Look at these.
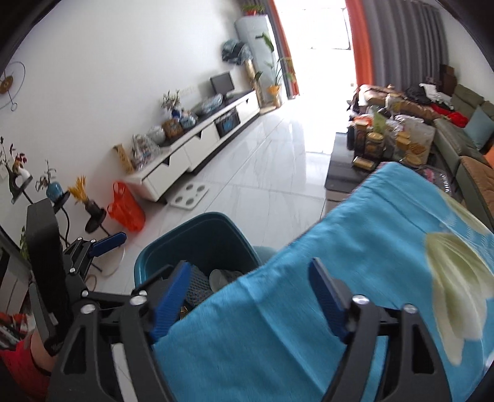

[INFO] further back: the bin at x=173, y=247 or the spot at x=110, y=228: The spot at x=110, y=228.
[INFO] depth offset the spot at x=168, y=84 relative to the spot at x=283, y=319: 55.3 in.
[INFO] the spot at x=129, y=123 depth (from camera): 52.9 in.
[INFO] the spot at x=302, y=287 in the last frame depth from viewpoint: 6.4 in.
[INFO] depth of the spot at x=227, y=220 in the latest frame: 12.3 in.
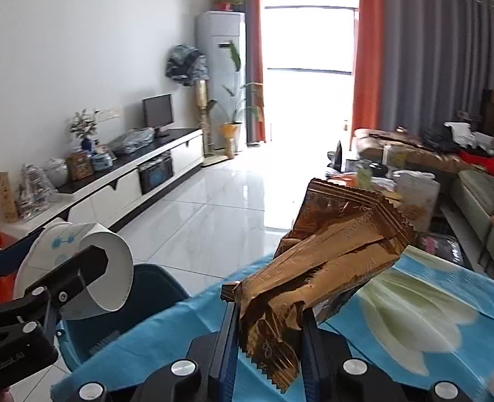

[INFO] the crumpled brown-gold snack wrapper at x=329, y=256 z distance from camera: 4.5 in.
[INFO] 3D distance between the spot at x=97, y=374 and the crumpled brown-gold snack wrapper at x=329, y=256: 9.7 in.
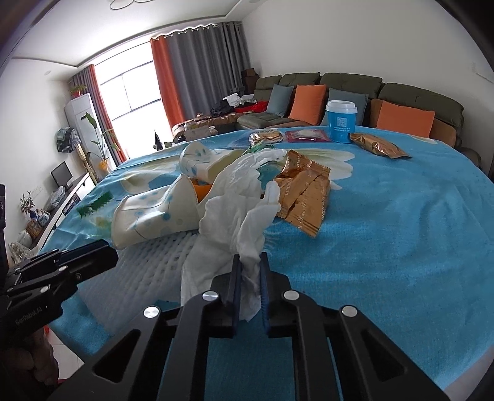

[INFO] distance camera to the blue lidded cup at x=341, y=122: 10.8 in.
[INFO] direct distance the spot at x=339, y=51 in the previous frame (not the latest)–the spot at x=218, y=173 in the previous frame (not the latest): 85.6 in.
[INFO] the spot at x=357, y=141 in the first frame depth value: 31.5 in.
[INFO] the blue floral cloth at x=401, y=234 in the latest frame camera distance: 4.9 in.
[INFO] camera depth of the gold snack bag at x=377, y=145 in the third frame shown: 9.5 in.
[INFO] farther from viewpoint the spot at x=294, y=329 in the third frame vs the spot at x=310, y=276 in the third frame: The spot at x=310, y=276 in the third frame.
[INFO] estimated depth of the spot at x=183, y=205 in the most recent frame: 5.7 in.
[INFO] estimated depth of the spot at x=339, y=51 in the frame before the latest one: 133.0 in.
